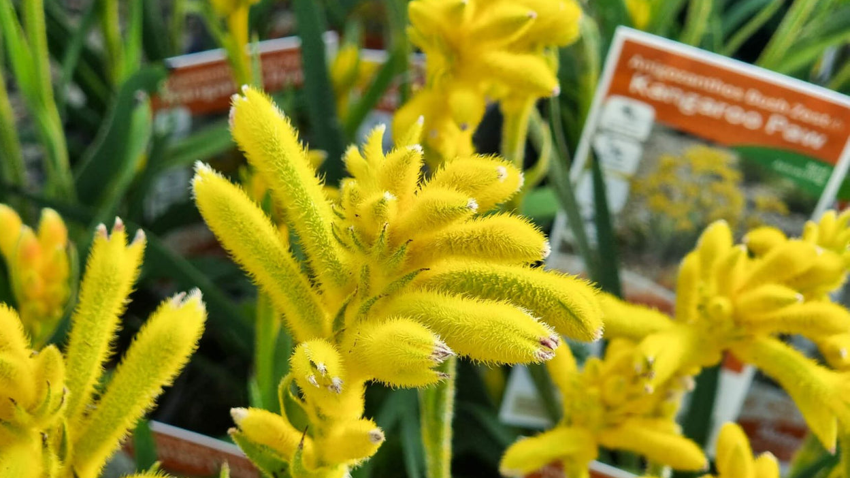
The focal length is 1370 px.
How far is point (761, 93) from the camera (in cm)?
37.6
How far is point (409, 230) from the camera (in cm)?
22.7
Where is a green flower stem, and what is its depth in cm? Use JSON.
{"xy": [439, 451], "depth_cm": 29.9}
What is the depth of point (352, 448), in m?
0.231
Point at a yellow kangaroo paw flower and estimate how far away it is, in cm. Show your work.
Location: (290, 179)
Edges: (244, 88), (344, 285)
Span in the image = √((344 - 244)² + (285 - 88)²) = 221 px
True span ≈ 3.8 cm
Depth = focal length × true span / span in the image = 1370 × 3.8 / 221 = 23.6 cm
